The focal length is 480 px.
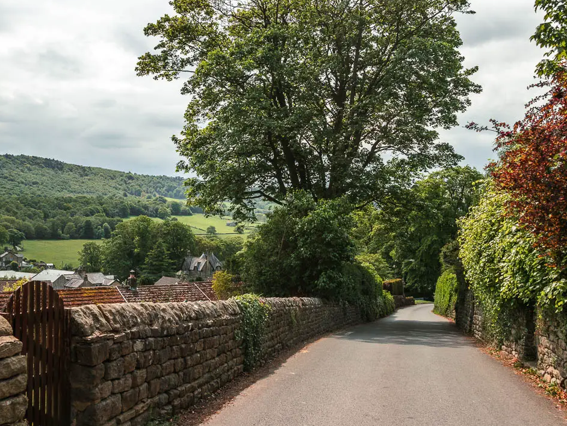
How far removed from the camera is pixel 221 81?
2178 cm

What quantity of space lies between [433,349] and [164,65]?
1757 centimetres

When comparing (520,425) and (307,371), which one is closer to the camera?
(520,425)

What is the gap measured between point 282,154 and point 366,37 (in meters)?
6.81

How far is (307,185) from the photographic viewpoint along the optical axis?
23.2 meters

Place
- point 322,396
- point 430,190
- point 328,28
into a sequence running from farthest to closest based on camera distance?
point 430,190 > point 328,28 > point 322,396

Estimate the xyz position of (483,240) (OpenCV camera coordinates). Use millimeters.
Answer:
(4996, 693, 11967)

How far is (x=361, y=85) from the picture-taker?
76.8ft

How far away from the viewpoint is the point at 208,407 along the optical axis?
7.02 m

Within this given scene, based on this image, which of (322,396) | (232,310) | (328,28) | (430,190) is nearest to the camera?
(322,396)

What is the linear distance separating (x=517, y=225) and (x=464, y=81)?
50.8ft

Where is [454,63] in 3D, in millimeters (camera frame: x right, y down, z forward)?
(7430, -6499, 20936)

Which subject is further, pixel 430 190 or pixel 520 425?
pixel 430 190

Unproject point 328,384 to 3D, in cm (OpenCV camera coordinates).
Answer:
(80, 305, 849)

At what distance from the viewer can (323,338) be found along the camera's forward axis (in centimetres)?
1572

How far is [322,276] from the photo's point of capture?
1929 cm

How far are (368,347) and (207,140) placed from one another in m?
14.4

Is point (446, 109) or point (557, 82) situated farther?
point (446, 109)

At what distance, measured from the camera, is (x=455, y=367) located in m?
10.6

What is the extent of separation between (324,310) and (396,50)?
11612mm

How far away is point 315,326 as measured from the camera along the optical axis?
16663 mm

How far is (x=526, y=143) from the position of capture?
7.70 meters

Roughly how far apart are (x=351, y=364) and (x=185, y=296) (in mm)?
16778
